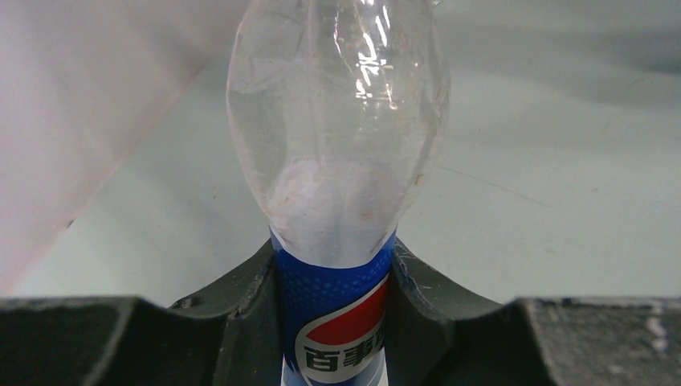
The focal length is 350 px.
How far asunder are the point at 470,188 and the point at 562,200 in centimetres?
7.7

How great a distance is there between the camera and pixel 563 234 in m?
0.28

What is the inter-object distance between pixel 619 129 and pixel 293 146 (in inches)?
12.89

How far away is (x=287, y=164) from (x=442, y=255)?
235mm

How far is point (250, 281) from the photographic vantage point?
0.289 feet

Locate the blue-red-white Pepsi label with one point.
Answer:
(334, 310)

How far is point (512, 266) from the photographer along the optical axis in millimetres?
286

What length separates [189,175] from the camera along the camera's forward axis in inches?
19.94

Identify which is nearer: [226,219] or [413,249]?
[413,249]

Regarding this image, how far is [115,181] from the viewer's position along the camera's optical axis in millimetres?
579

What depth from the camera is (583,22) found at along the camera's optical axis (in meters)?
0.37

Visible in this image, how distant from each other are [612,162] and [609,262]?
90mm

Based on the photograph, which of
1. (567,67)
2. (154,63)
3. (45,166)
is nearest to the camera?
(567,67)

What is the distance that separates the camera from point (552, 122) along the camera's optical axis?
331 mm

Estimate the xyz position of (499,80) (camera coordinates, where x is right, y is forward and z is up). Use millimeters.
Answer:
(172, 377, 125)

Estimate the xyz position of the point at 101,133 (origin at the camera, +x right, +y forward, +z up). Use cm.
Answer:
(-40.4, 57.2, 10.0)

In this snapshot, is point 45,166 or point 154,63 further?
point 154,63

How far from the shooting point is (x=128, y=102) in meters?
0.59
